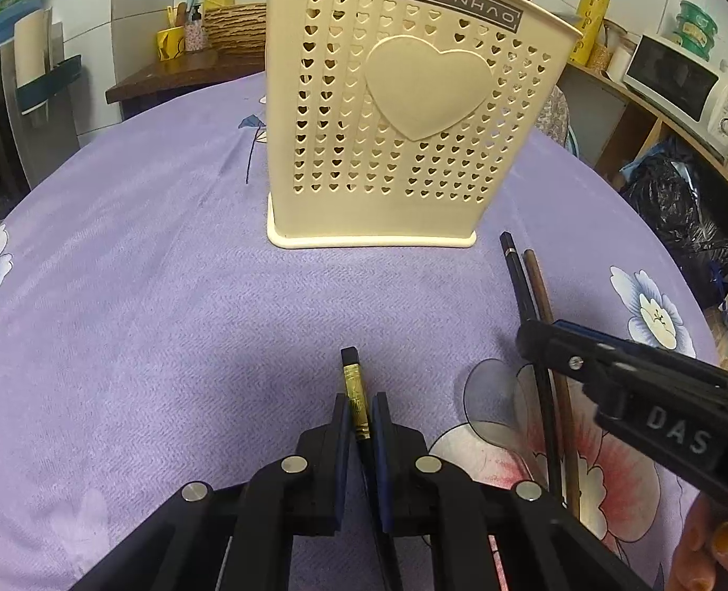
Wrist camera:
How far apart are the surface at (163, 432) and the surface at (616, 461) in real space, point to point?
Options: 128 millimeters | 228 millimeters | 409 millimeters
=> 228 millimeters
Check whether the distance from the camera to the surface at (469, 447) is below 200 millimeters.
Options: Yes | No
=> Yes
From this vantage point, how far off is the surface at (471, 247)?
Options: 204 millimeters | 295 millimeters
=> 204 millimeters
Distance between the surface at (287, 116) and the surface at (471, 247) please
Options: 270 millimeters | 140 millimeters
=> 140 millimeters
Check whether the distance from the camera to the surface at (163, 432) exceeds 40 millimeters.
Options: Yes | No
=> Yes
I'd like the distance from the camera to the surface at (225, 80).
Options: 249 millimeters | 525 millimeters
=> 525 millimeters
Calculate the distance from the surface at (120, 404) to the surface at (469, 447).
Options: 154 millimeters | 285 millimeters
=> 154 millimeters
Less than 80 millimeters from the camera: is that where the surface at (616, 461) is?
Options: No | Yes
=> No
